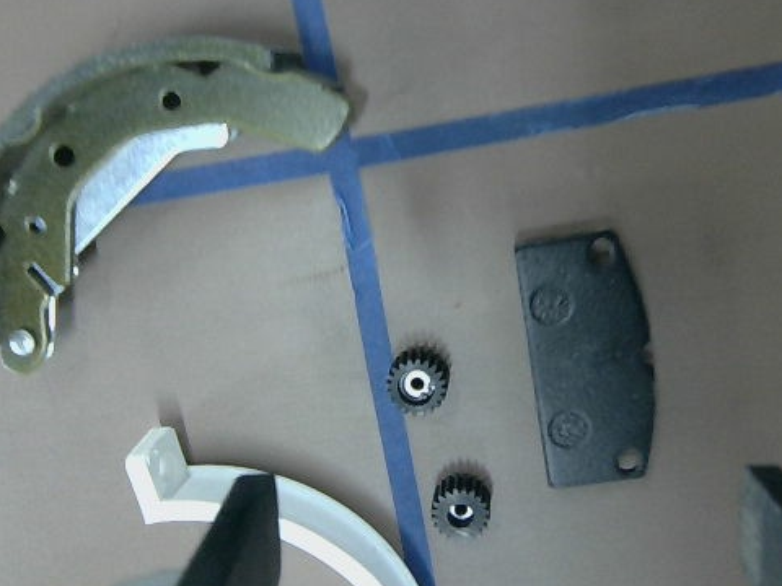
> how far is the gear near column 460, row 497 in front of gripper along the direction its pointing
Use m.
Approximately 0.106 m
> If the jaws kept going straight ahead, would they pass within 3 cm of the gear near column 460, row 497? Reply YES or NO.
NO
